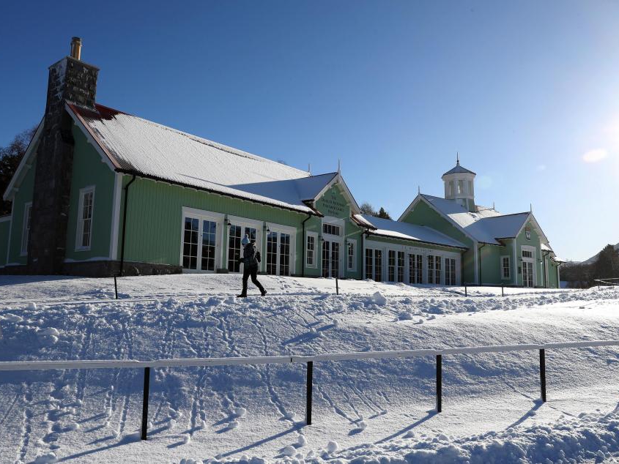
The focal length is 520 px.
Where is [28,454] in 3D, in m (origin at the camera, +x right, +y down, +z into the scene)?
(-2.77, 2.19, 5.03)

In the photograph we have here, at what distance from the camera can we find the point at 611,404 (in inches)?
291

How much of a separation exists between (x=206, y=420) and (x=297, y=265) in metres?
15.9

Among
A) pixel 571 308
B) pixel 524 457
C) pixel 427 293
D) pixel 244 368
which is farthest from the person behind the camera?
pixel 427 293

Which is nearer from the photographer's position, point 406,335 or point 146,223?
point 406,335

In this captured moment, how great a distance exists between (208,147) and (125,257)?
8787 mm

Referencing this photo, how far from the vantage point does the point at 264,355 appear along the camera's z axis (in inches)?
321

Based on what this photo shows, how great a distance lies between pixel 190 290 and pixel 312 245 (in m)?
10.0

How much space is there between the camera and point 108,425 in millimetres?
5801

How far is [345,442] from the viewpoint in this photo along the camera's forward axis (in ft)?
18.4

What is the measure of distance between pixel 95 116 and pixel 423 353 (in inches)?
656

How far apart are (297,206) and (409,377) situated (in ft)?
47.5

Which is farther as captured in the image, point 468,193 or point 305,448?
point 468,193

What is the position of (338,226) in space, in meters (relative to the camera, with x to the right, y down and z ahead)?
(1.37, -0.26, 24.87)

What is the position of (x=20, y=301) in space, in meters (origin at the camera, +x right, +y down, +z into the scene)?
(-6.28, 1.51, 11.07)

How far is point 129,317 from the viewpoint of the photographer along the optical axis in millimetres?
9299

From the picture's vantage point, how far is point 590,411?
691 cm

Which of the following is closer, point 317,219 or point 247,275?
point 247,275

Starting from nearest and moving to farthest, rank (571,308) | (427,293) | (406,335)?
1. (406,335)
2. (571,308)
3. (427,293)

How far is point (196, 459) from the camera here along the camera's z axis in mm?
4961

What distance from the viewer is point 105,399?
640 centimetres

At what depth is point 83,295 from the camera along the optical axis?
1214 cm

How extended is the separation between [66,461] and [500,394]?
19.4 feet
